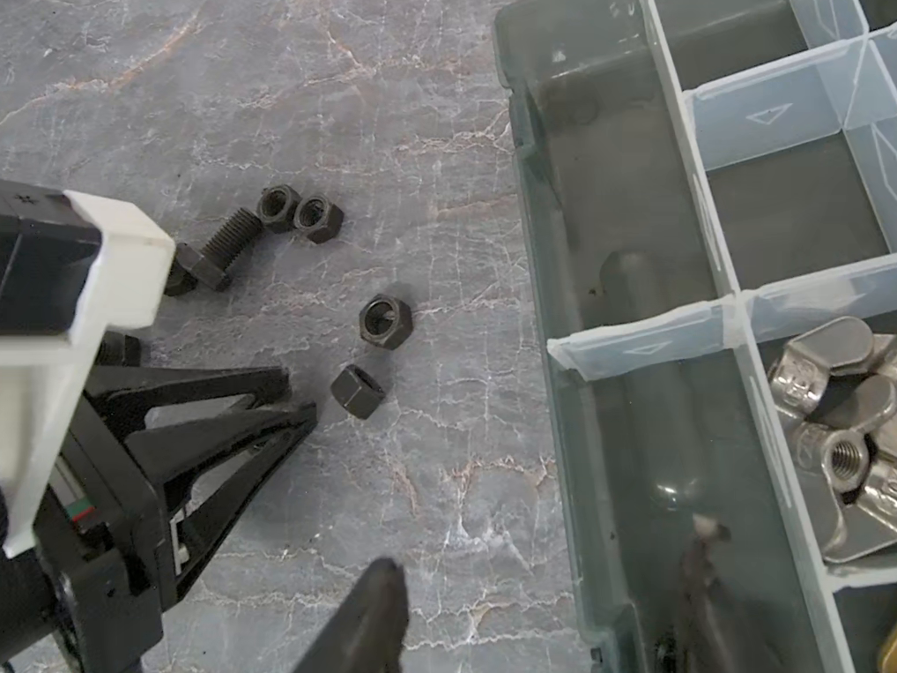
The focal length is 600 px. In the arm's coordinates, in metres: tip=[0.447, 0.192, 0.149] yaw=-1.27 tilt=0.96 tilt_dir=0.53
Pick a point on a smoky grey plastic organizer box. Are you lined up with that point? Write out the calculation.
Smoky grey plastic organizer box: at (528, 154)
Spot straight below the gripper: (641, 574)
Error right in the picture ≈ -0.025 m
Error up in the picture ≈ 0.139 m
Picture right, in the arm's axes = (cos(yaw), sin(yaw)) = (cos(-1.27), sin(-1.27)) = (0.296, -0.955)
Picture up, in the arm's axes = (-sin(yaw), cos(yaw)) = (0.955, 0.296)
Move = error right × picture right + error up × picture up = -0.025 × (0.296, -0.955) + 0.139 × (0.955, 0.296) = (0.125, 0.065) m
Goal = tip + move = (0.447, 0.192) + (0.125, 0.065) = (0.572, 0.257) m
Distance to move = √(0.125² + 0.065²) = 0.141 m
Lined up (within 0.02 m)? 0.141 ≥ 0.02, so no
